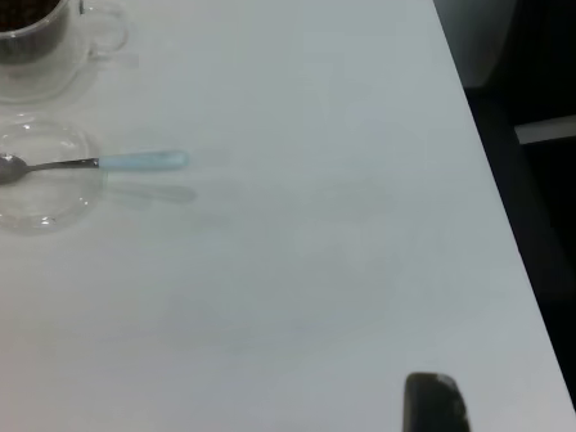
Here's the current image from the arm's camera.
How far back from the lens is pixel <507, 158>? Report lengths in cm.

Depth: 77.3 centimeters.

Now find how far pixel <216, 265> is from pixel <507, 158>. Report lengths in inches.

Looks like 15.0 inches.

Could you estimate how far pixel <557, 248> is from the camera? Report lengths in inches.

That's 28.7 inches.

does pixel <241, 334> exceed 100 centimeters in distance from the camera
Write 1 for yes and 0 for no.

0

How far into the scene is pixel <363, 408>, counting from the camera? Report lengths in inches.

I'd say 18.6 inches.

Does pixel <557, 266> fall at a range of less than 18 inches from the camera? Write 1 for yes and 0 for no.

0

